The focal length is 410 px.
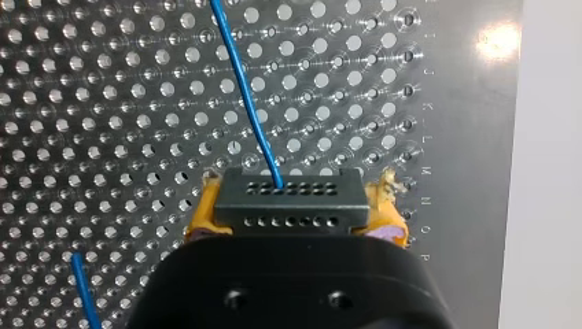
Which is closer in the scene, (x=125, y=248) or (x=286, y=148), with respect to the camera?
(x=286, y=148)

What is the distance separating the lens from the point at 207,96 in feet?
0.874

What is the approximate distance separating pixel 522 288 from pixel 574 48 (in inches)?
6.29

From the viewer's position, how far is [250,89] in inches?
10.29

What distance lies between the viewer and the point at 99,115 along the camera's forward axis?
281 millimetres

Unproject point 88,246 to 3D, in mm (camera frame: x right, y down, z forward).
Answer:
(-151, 58, 311)

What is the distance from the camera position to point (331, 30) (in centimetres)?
24.5

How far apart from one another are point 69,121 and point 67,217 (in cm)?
7.3

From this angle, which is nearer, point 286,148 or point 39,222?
point 286,148

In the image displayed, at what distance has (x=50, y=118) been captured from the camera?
0.287 m

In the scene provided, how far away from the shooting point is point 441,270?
27.7 cm

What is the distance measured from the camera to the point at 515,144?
258mm

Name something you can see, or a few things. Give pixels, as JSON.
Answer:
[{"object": "black connector", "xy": [288, 196]}, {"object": "blue cable", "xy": [245, 82]}]

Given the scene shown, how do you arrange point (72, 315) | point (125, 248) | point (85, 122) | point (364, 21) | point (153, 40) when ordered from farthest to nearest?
point (72, 315) > point (125, 248) > point (85, 122) > point (153, 40) > point (364, 21)

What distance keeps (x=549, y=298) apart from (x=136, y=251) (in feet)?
0.971

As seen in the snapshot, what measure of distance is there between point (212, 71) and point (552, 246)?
252 millimetres

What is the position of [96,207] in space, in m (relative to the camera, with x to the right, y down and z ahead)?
(-0.141, 0.028, 0.301)

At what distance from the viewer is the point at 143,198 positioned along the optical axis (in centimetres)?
29.3
